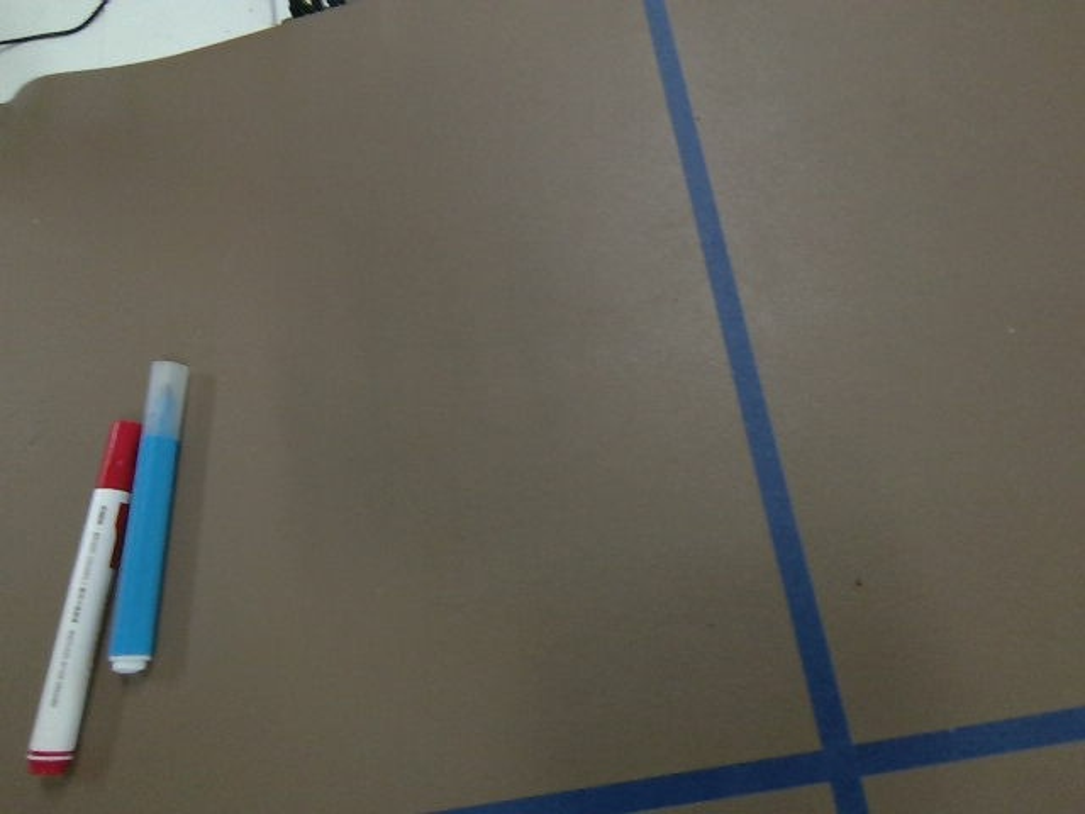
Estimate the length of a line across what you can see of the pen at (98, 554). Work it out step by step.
True size ≈ 14.7 cm
Edges: (46, 773), (130, 423)
Size in the image = √((130 - 46)² + (773 - 423)²) = 360 px
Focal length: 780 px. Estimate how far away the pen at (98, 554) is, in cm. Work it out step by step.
Distance from the camera = focal length × true size / size in the image = 780 × 14.7 / 360 = 31.9 cm
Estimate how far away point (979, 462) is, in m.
0.292
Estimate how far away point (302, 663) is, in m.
0.314
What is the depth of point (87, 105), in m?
0.437
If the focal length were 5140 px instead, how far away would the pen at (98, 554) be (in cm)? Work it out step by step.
Distance from the camera = focal length × true size / size in the image = 5140 × 14.7 / 360 = 209.9 cm
